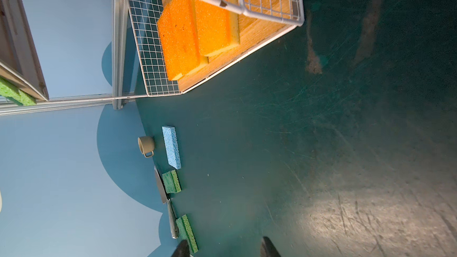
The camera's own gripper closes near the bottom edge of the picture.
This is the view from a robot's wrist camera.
**Question:** How far does the TCP still need to travel forward to reach the level of the orange sponge at pixel [217, 21]? Measure in cm. Just the number.
**Answer:** 21.2

**Question:** lateral offset of the orange sponge at pixel [217, 21] from the gripper fingers? Measure in cm. Just the number. Positive means left.
**Answer:** +0.6

